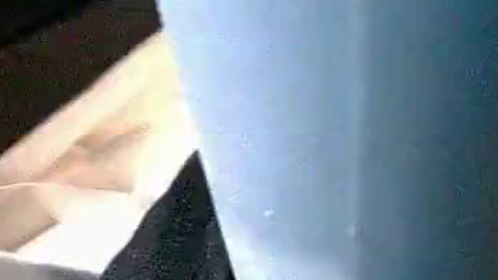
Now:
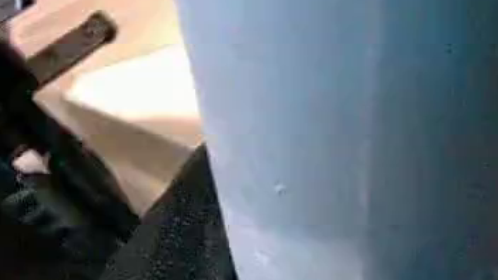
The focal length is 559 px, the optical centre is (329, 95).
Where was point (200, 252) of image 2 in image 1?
on the gripper
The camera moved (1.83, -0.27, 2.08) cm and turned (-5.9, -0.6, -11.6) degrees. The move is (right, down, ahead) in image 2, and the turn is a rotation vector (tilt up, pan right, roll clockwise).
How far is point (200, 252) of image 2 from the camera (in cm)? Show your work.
In image 1: it moves with the camera, so can't triangulate
Depth by eye ≈ 7.3 cm
